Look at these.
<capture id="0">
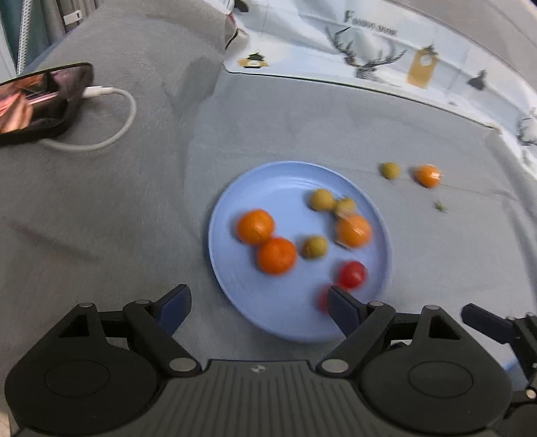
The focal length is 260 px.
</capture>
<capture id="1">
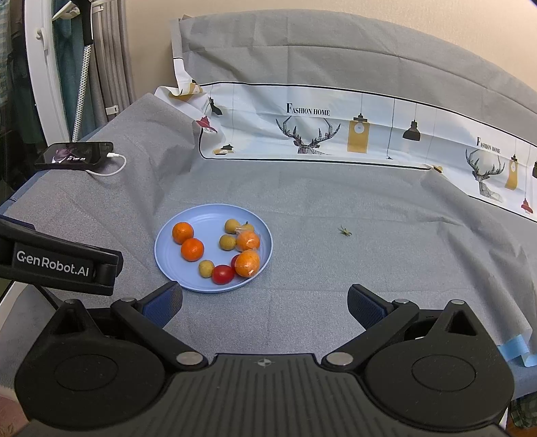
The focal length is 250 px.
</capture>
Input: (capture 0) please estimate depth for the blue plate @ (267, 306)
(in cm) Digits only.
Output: 23.8
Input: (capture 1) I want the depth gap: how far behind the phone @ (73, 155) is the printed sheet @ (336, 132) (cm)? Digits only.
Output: 35.8
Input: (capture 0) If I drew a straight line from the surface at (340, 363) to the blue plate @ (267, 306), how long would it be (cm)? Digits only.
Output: 18.5
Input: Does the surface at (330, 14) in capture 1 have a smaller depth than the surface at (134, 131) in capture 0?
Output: No.
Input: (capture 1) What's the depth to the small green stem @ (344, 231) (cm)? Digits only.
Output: 47.7
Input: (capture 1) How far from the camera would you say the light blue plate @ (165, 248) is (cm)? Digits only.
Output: 40.8
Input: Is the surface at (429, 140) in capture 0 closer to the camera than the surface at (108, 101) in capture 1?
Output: Yes.
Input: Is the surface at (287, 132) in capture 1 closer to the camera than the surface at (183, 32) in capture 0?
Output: No.
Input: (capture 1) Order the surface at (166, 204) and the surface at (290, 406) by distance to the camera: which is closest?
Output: surface at (290, 406)
